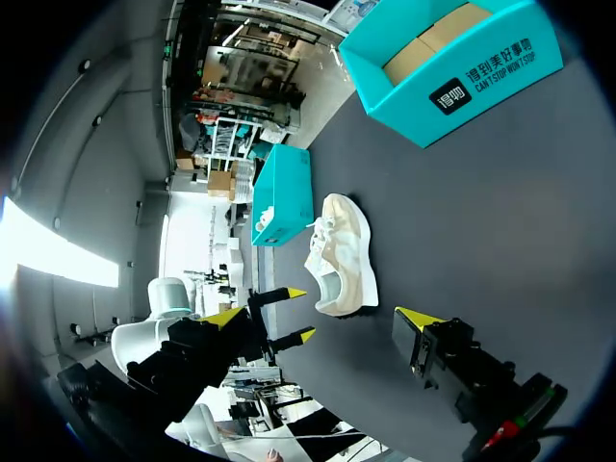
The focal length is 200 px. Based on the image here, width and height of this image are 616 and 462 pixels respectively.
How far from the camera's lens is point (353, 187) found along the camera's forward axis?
490 millimetres

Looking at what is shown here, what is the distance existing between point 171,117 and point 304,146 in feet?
10.571

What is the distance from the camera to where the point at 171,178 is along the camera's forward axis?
4.125 metres

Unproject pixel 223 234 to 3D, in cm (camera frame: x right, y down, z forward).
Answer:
(-243.0, -6.8, 462.3)

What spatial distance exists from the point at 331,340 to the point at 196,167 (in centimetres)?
551.1

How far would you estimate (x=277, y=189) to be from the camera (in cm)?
62.4

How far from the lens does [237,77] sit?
338.4 centimetres

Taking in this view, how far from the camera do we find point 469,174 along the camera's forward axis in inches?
9.31

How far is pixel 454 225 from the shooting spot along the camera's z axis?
0.858ft

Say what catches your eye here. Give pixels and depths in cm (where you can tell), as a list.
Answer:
- lid (450, 85)
- shoe (346, 254): 39.7 cm

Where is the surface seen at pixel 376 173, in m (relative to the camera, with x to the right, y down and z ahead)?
(0.122, -0.140, 0.419)

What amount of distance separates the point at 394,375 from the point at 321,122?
9.186ft

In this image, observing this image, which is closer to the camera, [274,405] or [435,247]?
[435,247]

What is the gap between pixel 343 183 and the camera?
1.747 feet

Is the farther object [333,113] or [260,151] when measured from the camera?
[260,151]

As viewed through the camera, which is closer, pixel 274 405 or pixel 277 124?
pixel 274 405

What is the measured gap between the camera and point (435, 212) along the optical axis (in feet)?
0.965

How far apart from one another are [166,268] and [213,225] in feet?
5.667
